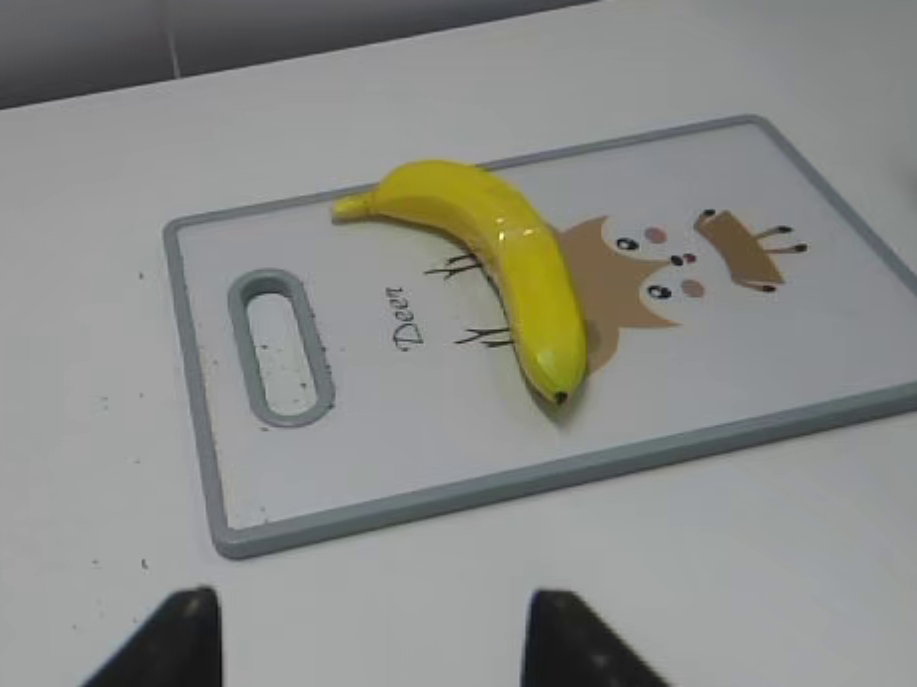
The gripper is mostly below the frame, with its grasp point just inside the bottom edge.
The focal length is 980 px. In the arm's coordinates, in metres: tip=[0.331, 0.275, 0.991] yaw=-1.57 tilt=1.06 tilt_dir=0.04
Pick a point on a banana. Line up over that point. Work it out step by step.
Banana: at (470, 202)
Where the gripper would land: below the image
Gap right in the image ≈ 0.042 m
Gap up in the image ≈ 0.339 m
Image right, in the arm's axes = (cos(yaw), sin(yaw)) = (cos(-1.57), sin(-1.57)) = (0.001, -1.000)
Image up, in the arm's axes = (-sin(yaw), cos(yaw)) = (1.000, 0.001)
Move = gap right × image right + gap up × image up = 0.042 × (0.001, -1.000) + 0.339 × (1.000, 0.001) = (0.339, -0.042) m
Target = tip + move = (0.331, 0.275) + (0.339, -0.042) = (0.670, 0.233) m
Length of the move = √(0.339² + (-0.042)²) = 0.342 m
Lined up to begin with (within 0.02 m)? 0.342 ≥ 0.02, so no
